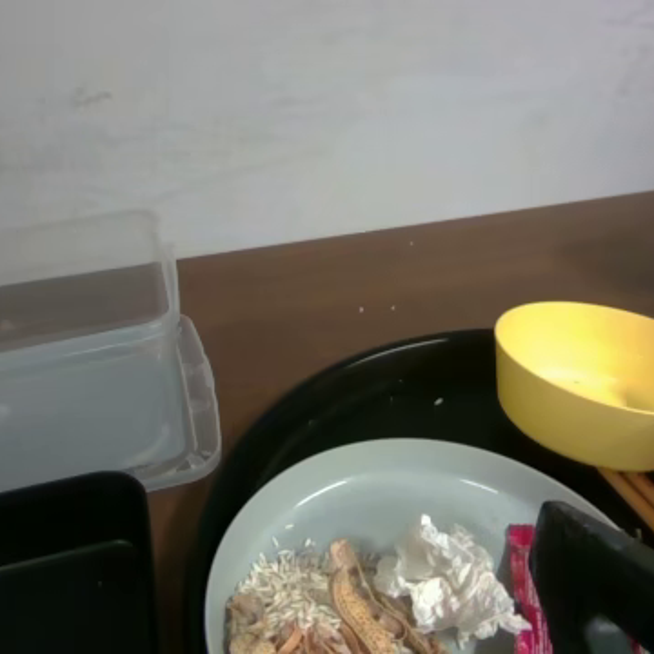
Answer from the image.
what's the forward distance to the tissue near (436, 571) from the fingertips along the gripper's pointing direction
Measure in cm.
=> 11.4 cm from the fingertips.
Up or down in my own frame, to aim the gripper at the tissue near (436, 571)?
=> It's down in the gripper's frame.
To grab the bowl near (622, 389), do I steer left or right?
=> It's right for the bowl near (622, 389).
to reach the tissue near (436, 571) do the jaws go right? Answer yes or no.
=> yes
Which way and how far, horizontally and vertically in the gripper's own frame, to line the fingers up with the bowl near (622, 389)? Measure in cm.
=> Shift 22.5 cm right and 11.7 cm down.
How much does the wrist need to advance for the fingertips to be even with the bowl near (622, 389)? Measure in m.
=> 0.232 m along the approach axis.
